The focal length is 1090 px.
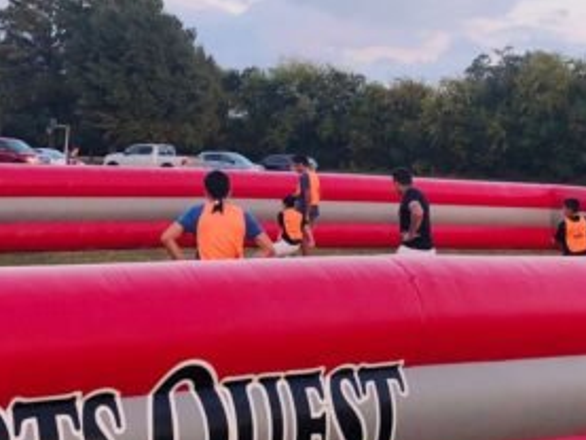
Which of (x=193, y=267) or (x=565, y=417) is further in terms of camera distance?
(x=565, y=417)

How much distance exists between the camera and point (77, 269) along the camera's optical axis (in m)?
3.83

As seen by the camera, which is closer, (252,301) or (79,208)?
(252,301)

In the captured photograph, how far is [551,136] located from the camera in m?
52.6

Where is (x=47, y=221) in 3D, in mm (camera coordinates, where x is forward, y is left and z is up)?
(13734, 3095, -14)

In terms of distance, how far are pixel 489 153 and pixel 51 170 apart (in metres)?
42.4

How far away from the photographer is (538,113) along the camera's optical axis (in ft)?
173

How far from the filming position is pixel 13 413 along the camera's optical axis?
3429 millimetres

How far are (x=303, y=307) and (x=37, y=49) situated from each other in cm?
7805

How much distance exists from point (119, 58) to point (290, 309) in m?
63.1

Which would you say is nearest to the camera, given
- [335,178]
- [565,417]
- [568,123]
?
[565,417]

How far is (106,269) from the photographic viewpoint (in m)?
3.84

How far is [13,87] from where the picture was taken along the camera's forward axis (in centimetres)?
7406

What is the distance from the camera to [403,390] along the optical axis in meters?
4.31

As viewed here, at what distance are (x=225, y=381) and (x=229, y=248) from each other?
289cm

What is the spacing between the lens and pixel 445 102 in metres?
55.9

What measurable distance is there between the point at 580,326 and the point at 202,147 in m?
60.0

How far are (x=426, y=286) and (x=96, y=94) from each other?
6241 centimetres

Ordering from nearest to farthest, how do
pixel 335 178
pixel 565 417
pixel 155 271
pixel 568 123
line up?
1. pixel 155 271
2. pixel 565 417
3. pixel 335 178
4. pixel 568 123

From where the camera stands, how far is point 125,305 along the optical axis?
12.1ft

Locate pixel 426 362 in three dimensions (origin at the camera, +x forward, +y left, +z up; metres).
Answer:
(4.41, -0.54, -0.58)

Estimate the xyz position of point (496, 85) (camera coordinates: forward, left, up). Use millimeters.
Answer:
(55862, -10310, 6815)

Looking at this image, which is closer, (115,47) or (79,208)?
(79,208)
